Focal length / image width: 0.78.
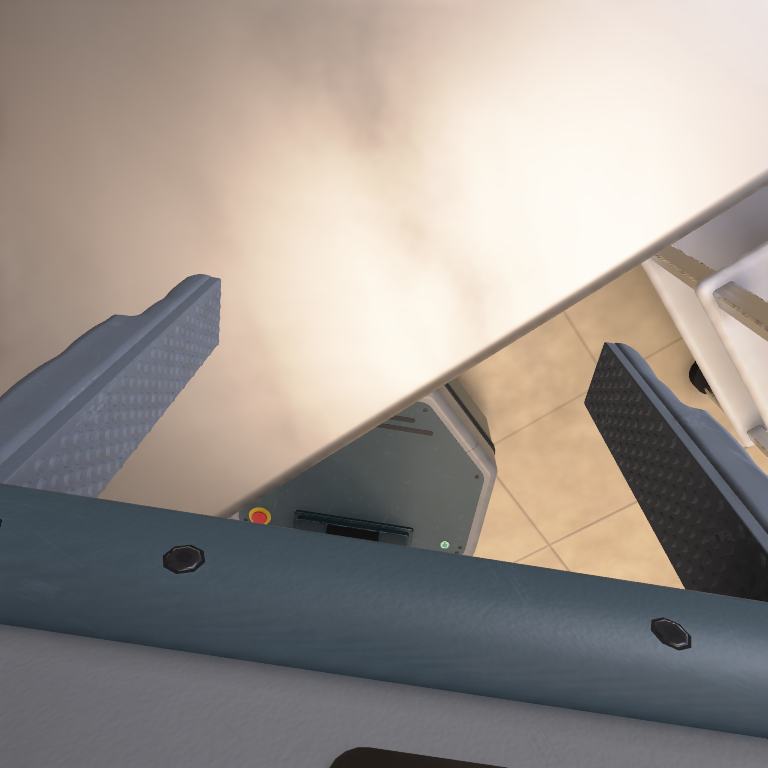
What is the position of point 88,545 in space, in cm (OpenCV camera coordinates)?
(-3.4, 1.9, 7.1)

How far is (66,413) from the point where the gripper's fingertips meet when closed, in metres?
0.12

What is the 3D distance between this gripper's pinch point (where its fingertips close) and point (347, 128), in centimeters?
29.5

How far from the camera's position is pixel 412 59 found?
423 mm

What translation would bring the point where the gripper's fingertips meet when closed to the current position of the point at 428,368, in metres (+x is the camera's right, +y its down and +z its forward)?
(0.030, 0.001, 0.317)

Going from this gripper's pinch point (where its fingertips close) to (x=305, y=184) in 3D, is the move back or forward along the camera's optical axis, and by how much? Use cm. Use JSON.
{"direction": "forward", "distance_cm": 25.5}

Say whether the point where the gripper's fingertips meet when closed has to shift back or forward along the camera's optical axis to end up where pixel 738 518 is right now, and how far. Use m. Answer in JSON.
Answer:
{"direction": "back", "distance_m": 0.088}

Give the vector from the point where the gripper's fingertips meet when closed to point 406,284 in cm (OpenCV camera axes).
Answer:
(1.0, -6.7, 28.5)

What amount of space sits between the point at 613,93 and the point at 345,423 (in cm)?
33.4

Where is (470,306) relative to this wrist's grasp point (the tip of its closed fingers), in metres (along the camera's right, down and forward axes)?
(0.063, -0.049, 0.291)

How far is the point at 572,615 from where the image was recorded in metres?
0.07

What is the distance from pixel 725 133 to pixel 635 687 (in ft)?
1.57

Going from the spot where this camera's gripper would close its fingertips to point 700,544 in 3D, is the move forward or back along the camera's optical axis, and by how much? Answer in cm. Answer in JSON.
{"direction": "back", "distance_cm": 7.7}

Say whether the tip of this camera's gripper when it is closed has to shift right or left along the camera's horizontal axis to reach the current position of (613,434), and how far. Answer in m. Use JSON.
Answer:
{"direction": "right", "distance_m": 0.061}

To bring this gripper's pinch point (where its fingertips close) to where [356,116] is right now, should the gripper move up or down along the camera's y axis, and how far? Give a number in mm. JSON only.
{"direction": "up", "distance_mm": 180}

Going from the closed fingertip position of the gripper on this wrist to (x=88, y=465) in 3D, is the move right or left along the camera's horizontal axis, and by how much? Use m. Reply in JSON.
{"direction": "left", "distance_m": 0.068}

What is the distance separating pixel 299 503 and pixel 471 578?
124.4 cm

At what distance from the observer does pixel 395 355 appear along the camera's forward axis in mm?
520

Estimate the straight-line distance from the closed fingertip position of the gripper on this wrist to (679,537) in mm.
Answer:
103

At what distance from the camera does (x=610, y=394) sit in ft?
0.62
